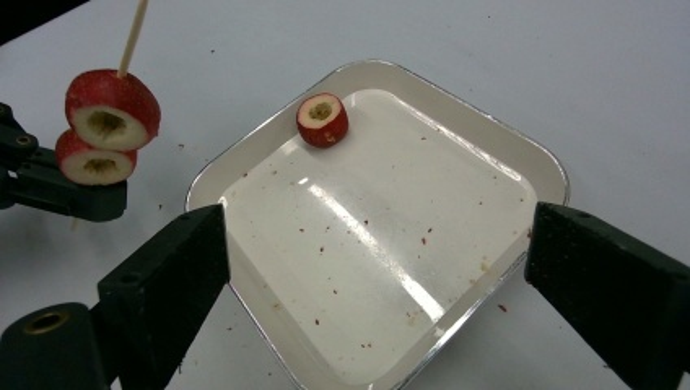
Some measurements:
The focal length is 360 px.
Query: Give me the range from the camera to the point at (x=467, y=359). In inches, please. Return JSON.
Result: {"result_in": 6}
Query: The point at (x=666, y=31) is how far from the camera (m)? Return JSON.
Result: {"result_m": 0.21}
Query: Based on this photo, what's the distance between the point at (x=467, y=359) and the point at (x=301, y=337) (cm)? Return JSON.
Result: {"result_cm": 7}
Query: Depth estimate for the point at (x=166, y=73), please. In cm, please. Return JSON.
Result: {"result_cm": 29}
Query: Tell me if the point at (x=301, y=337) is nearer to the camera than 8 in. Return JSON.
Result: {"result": true}
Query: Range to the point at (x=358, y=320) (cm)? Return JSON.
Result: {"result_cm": 16}
